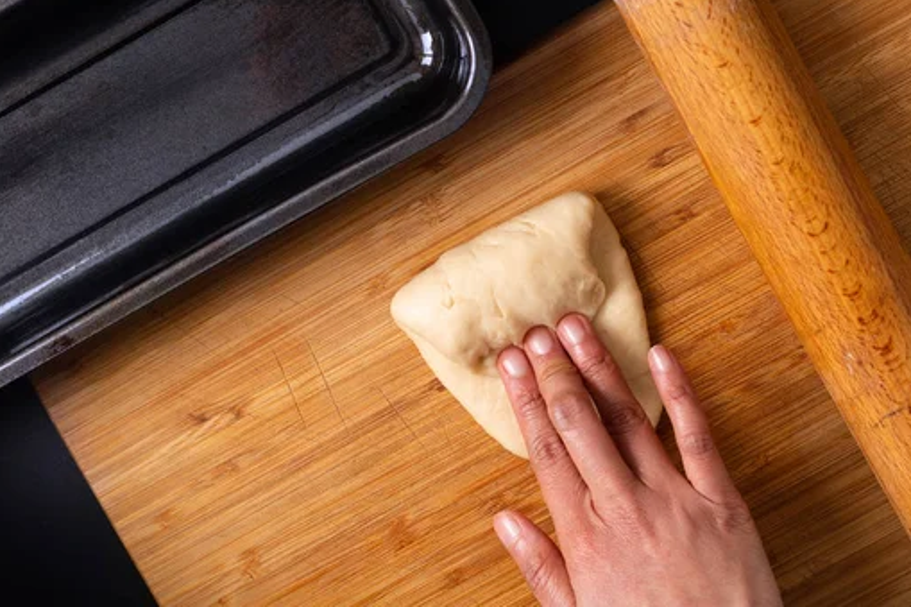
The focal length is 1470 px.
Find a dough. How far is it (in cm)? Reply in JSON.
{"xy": [523, 299], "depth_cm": 66.6}
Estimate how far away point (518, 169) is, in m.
0.689
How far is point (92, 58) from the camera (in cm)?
70.0
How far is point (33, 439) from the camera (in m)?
0.716
